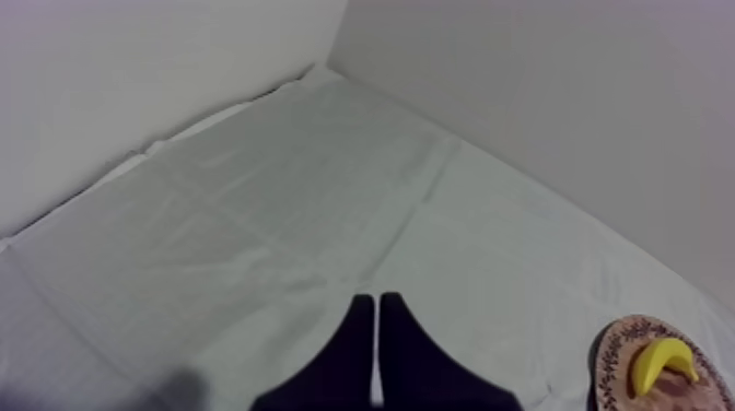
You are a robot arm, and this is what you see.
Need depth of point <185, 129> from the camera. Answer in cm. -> Around 48.9cm
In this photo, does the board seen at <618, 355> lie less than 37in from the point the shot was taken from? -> Yes
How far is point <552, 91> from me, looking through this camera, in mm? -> Around 591mm
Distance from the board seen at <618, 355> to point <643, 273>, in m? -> Around 0.236m
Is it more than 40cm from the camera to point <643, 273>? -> Yes
